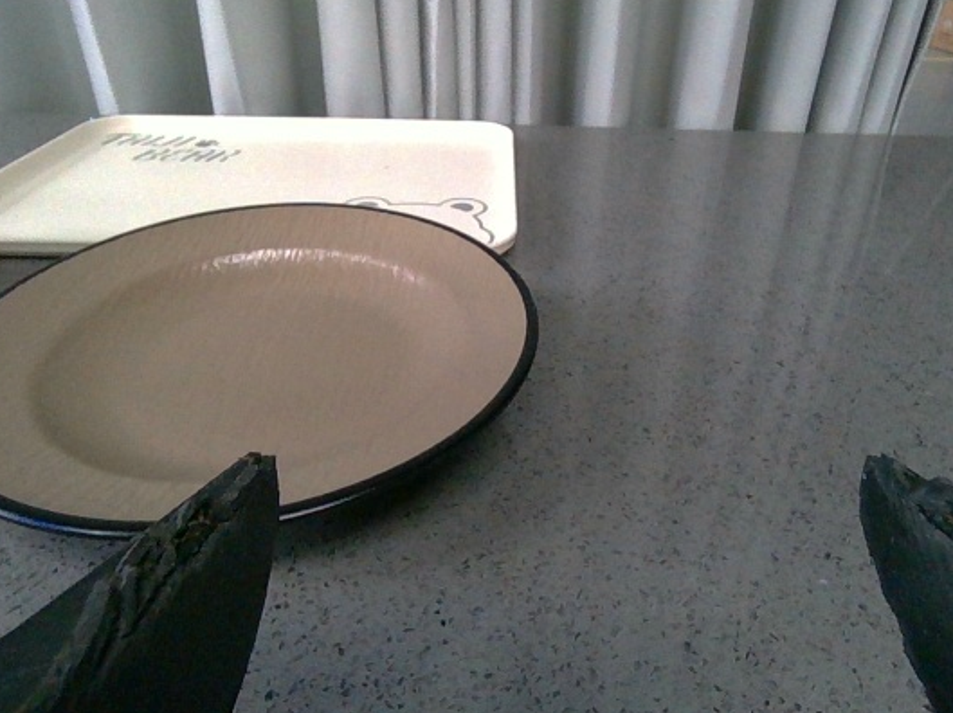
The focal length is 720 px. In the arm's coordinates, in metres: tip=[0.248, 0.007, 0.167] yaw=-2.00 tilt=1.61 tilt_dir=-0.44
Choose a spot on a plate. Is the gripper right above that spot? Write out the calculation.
Plate: pixel (227, 350)
Spot straight below the gripper: below the image
Gap right in the image ≈ -0.129 m
Gap up in the image ≈ 0.197 m
Image right, in the arm's axes = (cos(yaw), sin(yaw)) = (cos(-2.00), sin(-2.00)) = (-0.416, -0.909)
Image up, in the arm's axes = (-sin(yaw), cos(yaw)) = (0.909, -0.416)
Move = gap right × image right + gap up × image up = -0.129 × (-0.416, -0.909) + 0.197 × (0.909, -0.416) = (0.233, 0.035) m
Target = tip + move = (0.248, 0.007) + (0.233, 0.035) = (0.481, 0.042) m
Distance to move = √(0.233² + 0.035²) = 0.236 m
Lined up (within 0.02 m)? 0.236 ≥ 0.02, so no
